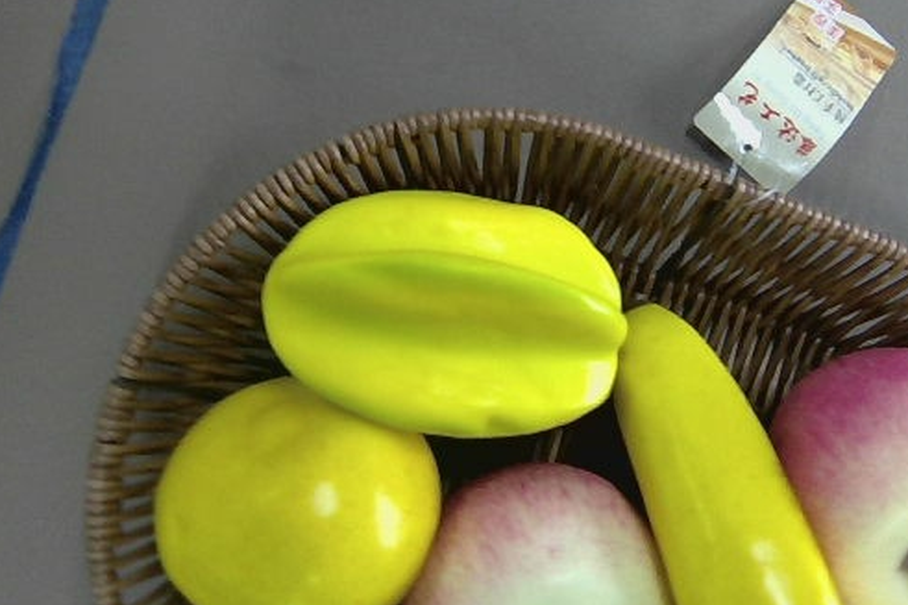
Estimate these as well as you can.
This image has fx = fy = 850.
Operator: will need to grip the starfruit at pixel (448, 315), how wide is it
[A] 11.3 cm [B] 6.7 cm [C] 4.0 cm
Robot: B
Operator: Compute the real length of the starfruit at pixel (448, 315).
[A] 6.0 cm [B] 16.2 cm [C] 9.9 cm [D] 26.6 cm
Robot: C
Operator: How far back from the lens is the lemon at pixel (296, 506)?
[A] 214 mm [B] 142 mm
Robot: A
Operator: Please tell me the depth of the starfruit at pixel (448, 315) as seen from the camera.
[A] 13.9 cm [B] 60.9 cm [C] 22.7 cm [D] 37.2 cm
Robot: C
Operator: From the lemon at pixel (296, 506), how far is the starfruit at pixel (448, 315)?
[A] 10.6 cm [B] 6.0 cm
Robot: B
